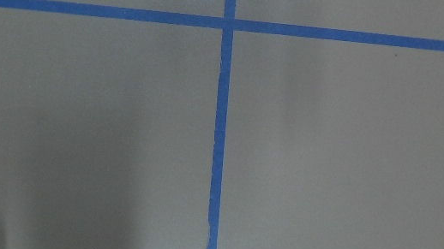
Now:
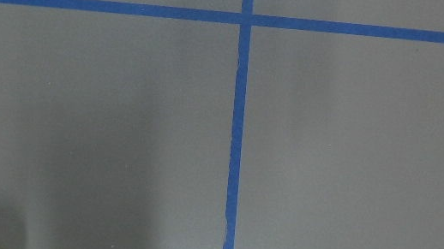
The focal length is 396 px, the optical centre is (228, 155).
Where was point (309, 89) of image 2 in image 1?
[290, 93]
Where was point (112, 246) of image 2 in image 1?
out of view
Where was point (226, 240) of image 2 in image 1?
[209, 244]
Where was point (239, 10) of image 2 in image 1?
[221, 15]
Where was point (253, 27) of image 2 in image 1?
[235, 32]
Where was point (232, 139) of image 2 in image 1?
[215, 143]
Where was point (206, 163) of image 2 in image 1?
[188, 167]
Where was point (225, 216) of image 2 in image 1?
[208, 220]
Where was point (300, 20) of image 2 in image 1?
[282, 25]
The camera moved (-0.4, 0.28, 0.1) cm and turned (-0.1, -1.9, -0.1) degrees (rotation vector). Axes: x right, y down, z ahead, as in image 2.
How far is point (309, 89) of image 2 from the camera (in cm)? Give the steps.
Same point in image 1: (290, 93)
Lens distortion: small
With the camera's turn undone = (290, 93) rotated by (0.1, 1.9, 0.1) degrees = (304, 92)
Parallax in x = 304 - 309 = -5 px, too small to triangulate
Depth by eye ≈ 36.2 cm
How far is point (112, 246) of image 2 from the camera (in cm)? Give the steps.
Same point in image 1: out of view, so can't triangulate
Depth by eye ≈ 35.5 cm
